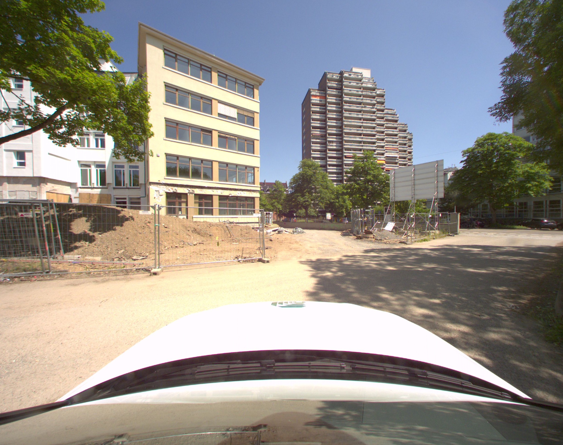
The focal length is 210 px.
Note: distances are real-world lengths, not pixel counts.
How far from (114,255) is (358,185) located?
27071mm

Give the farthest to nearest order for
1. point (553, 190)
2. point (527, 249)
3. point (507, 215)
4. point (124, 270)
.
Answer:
point (507, 215) → point (553, 190) → point (527, 249) → point (124, 270)

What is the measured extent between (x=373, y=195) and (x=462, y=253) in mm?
21174

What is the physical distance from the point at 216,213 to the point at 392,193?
68.3ft

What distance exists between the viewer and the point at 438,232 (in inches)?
650

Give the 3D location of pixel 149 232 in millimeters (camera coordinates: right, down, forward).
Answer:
(-7153, 587, 11050)

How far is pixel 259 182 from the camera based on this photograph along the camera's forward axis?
2994 cm

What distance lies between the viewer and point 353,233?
2102 centimetres

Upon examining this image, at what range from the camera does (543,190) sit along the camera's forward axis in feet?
110

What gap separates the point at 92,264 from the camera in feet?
23.6

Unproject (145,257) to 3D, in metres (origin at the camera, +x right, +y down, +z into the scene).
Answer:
(-6.10, 1.54, 9.19)

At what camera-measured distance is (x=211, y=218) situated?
25.9m

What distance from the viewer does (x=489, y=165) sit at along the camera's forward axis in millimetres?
30272

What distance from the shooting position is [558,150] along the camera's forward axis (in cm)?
667

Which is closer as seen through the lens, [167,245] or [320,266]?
[320,266]

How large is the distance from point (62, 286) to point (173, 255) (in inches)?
160

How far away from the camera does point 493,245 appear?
1189cm

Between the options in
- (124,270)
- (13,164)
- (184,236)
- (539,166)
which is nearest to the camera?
(124,270)

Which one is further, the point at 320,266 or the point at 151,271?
the point at 320,266

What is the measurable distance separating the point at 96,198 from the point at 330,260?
1238 inches

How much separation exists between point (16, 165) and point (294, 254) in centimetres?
3212

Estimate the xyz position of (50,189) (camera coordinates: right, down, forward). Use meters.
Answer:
(-26.13, -3.47, 23.44)

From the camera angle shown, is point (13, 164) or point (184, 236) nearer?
point (184, 236)
